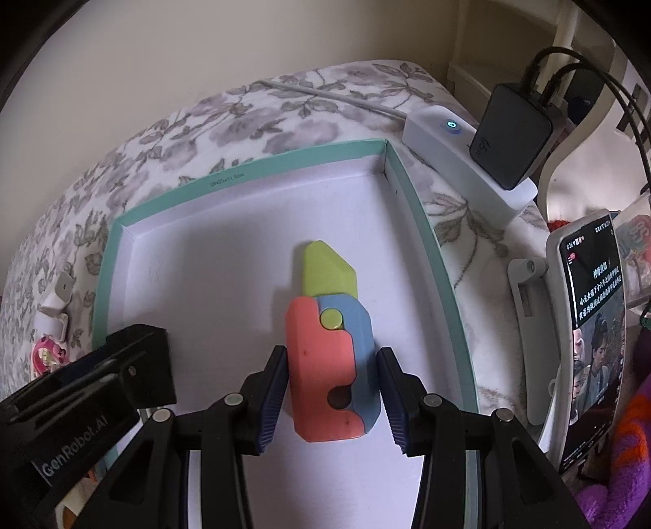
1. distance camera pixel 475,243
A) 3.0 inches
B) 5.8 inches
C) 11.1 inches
B) 5.8 inches
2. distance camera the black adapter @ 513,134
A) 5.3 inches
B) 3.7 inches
B) 3.7 inches
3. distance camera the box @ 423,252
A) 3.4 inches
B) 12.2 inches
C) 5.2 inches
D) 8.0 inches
C) 5.2 inches
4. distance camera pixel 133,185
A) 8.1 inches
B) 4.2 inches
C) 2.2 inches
A) 8.1 inches
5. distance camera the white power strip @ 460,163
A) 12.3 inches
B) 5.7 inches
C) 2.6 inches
B) 5.7 inches
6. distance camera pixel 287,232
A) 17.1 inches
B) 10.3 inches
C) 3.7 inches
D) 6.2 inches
D) 6.2 inches
